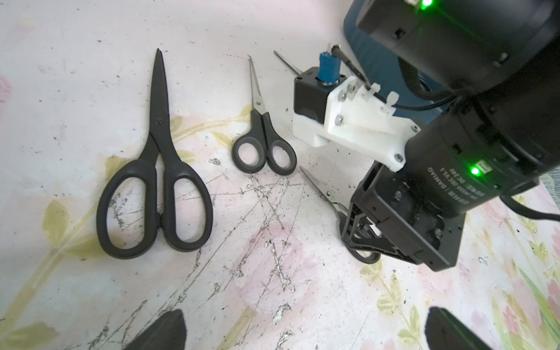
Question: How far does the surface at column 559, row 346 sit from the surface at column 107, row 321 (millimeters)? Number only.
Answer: 523

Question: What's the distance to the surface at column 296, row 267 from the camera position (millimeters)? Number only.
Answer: 219

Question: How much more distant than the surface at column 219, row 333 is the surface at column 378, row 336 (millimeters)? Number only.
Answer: 41

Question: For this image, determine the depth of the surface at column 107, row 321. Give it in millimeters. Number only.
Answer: 162

